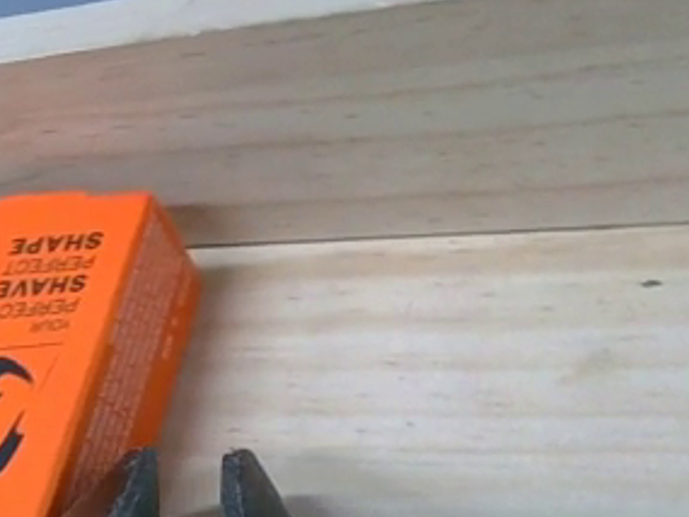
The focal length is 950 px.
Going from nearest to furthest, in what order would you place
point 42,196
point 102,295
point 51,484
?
1. point 51,484
2. point 102,295
3. point 42,196

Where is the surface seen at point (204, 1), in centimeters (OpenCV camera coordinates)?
(-2.3, -4.2, 15.7)

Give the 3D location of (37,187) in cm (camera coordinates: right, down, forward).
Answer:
(-6.1, -1.4, 18.5)

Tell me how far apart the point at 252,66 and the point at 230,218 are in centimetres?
3.7

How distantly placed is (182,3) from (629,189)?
3.13 inches

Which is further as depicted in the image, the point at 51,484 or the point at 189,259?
the point at 189,259

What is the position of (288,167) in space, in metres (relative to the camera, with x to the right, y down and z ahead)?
(-0.010, -0.016, 0.172)

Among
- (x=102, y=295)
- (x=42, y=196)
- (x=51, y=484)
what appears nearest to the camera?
(x=51, y=484)

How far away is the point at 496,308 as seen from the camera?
0.552ft

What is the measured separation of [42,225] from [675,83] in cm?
10.9

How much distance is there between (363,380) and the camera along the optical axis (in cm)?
16.6

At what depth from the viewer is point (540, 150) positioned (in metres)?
0.161

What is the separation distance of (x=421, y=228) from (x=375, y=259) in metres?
0.010

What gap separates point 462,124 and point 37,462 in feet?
0.282

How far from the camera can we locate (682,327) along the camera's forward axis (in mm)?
162

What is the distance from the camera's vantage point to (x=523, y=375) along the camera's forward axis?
0.162 meters

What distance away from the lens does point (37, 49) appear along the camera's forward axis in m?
0.161

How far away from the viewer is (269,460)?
6.25 inches

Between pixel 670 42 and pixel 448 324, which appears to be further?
pixel 448 324

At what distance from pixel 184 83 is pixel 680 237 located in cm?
8.7

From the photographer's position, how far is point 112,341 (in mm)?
153

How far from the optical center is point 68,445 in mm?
138

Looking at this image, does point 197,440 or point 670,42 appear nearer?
point 670,42
